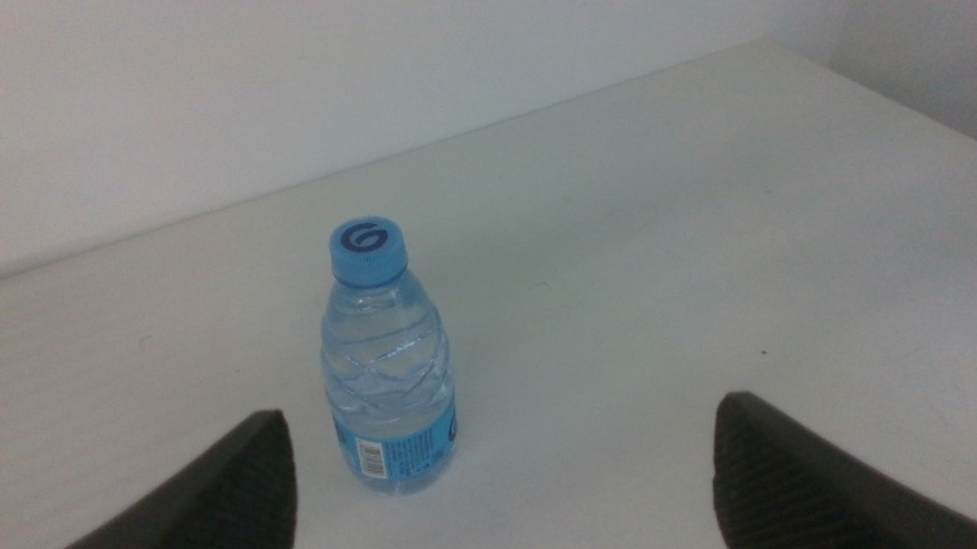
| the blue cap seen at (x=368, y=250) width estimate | 1.2 inches |
